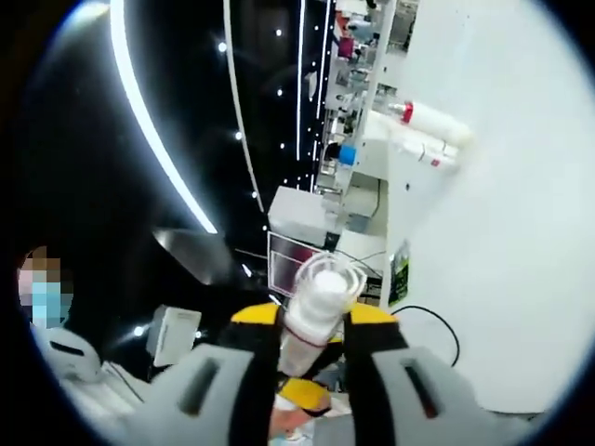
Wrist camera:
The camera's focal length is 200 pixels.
Q: How much more depth does point (176, 322) have than point (196, 253)?
A: Estimated 1.15 m.
Q: Would point (275, 91) be more than 2 m from the camera in this shot? (yes/no)
A: yes
Q: Is point (223, 194) at less than 7.6 m from the camera? (yes/no)
A: yes
Q: What's farther from the viewpoint: point (324, 244) or point (385, 76)?
A: point (324, 244)
Q: How far away does point (360, 83) sit from the point where this was shot?
A: Looks like 4.12 m.
